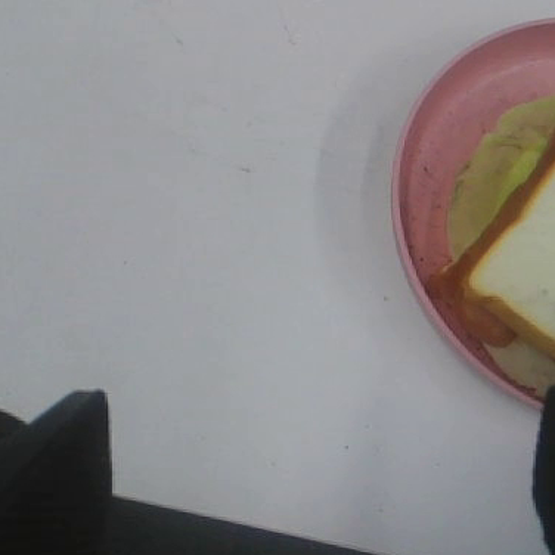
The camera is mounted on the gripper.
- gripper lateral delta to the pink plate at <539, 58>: 119 mm to the right
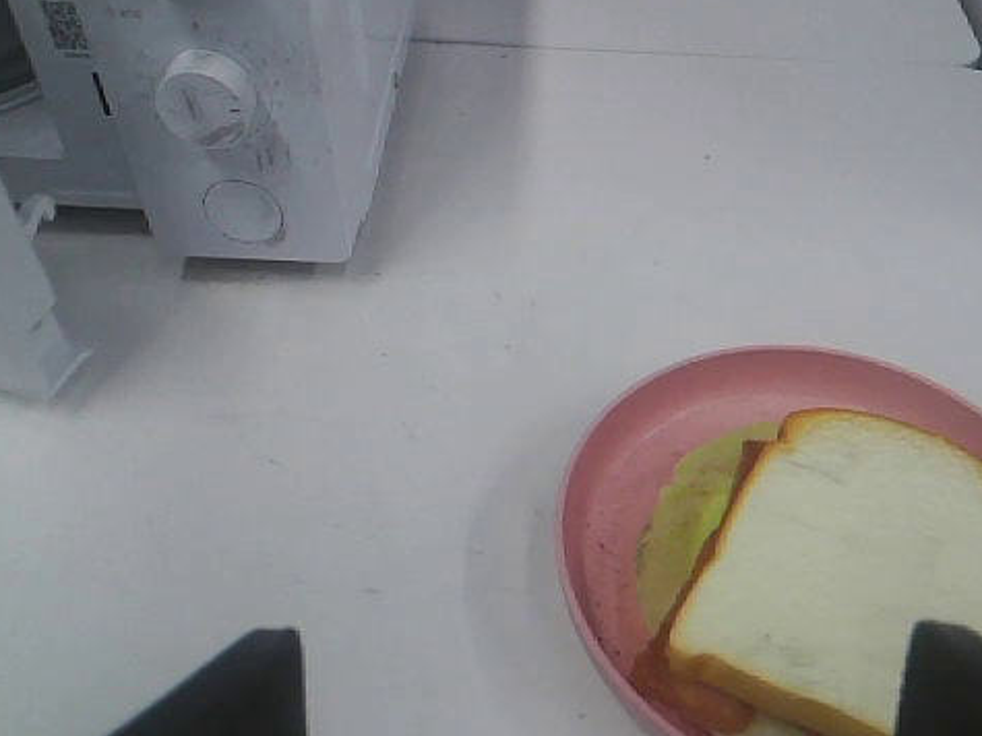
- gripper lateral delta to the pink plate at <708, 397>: 54 mm to the right
